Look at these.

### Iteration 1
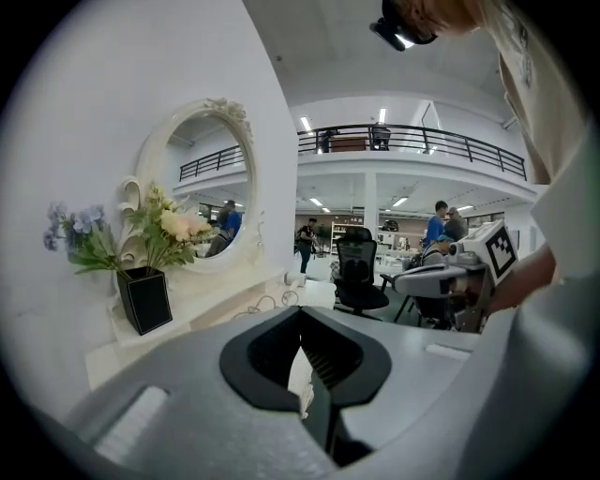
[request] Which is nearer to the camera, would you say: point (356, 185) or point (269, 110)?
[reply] point (269, 110)
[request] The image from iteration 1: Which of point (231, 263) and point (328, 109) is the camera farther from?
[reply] point (328, 109)
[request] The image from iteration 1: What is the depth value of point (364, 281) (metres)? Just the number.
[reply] 1.69

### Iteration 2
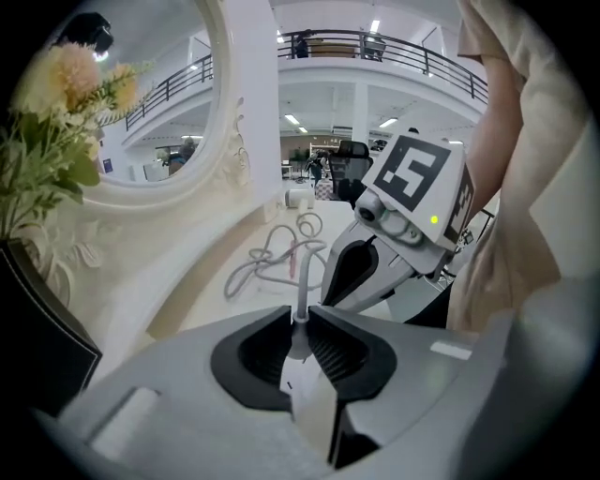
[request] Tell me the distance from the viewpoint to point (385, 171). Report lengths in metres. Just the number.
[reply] 0.11
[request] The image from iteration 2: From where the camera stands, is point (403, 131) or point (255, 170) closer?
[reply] point (403, 131)
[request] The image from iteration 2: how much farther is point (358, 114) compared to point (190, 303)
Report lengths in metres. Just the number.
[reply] 1.78
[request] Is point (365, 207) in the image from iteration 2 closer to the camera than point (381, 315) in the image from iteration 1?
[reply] Yep.
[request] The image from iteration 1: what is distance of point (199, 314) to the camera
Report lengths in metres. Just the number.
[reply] 0.31
